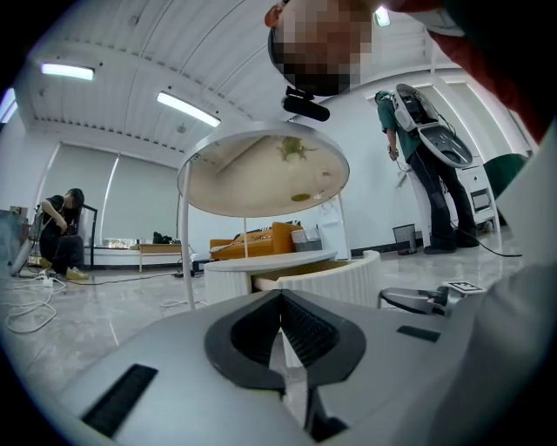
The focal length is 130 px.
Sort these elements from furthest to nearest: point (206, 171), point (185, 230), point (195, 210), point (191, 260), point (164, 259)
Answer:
point (195, 210) > point (164, 259) > point (191, 260) > point (206, 171) > point (185, 230)

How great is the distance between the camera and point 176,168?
2.75m

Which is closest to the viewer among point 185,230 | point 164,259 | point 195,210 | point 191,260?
point 185,230

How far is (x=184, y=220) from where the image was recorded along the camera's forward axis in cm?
21.7

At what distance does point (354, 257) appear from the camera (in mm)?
1554

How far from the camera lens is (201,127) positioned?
86.90 inches

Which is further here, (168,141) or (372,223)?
(168,141)

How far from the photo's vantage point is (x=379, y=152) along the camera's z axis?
1.43 m

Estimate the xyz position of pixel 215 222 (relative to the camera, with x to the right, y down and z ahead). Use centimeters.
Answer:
(-173.3, -4.6, 336.5)

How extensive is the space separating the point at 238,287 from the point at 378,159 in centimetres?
213.2

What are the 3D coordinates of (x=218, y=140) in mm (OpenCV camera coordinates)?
(-110, -151, 201)

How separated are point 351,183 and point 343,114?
1.30m

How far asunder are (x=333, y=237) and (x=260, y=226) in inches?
57.76

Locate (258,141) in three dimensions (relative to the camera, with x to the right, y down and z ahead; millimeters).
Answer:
(-41, -158, 226)

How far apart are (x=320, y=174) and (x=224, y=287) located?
15.53 inches

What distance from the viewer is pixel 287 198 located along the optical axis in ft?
1.83

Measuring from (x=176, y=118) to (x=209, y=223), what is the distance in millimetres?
2548

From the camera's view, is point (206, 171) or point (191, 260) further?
point (191, 260)

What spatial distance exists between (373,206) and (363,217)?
0.664 ft

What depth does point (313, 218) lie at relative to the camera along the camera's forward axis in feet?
6.42

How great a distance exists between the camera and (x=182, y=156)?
2776 mm

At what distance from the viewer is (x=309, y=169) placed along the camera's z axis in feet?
1.15

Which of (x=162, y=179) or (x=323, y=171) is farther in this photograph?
(x=162, y=179)
